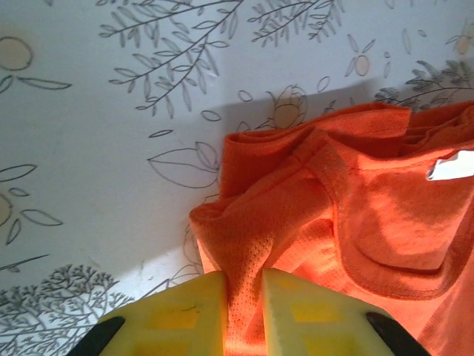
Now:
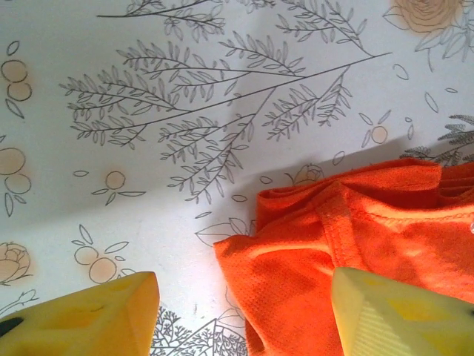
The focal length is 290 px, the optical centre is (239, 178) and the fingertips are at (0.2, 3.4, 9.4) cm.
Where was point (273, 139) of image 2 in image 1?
[259, 43]
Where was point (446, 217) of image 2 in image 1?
[408, 166]
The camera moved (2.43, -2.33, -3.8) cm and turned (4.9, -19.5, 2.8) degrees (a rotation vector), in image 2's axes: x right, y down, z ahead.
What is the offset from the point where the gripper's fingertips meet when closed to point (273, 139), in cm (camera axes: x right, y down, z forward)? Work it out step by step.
Match in image 1: (259, 43)
Lens distortion: small
Corrected for the turn = (259, 43) rotated by (-4.9, 19.5, -2.8) degrees = (355, 59)
Disparity in x = 355 - 273 = 82 px
Pixels from centre = 355 - 239 = 116 px
Depth = (focal length * move right - pixels from centre * move ahead) / disparity = (290 * 2.43 - 116 * (-3.8)) / 82 = (704.7 - (-440.8)) / 82 = 1145.5 / 82 = 14.0 cm
Right of the camera = (x - centre x) * depth / focal length = (273 - 239) * 14.0 / 290 = 1.6 cm
Down from the camera = (y - centre y) * depth / focal length = (139 - 178) * 14.0 / 290 = -1.9 cm
Offset = (right, down, depth) - fingertips = (1.6, -1.9, 14.0) - (0.2, 3.4, 9.4) = (1.4, -5.3, 4.6) cm
Between the fingers? no
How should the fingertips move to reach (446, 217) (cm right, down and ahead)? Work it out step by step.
Match in image 1: (408, 166)
Lens distortion: small
Corrected for the turn = (408, 166) rotated by (-4.9, 19.5, -2.8) degrees = (580, 177)
Disparity in x = 580 - 446 = 134 px
Pixels from centre = 580 - 239 = 341 px
Depth = (focal length * move right - pixels from centre * move ahead) / disparity = (290 * 2.43 - 341 * (-3.8)) / 134 = (704.7 - (-1295.8)) / 134 = 2000.5 / 134 = 14.9 cm
Right of the camera ~ 10.8 cm
Down from the camera ~ 2.0 cm
Offset = (right, down, depth) - fingertips = (10.8, 2.0, 14.9) - (0.2, 3.4, 9.4) = (10.6, -1.4, 5.5) cm
Between the fingers? no
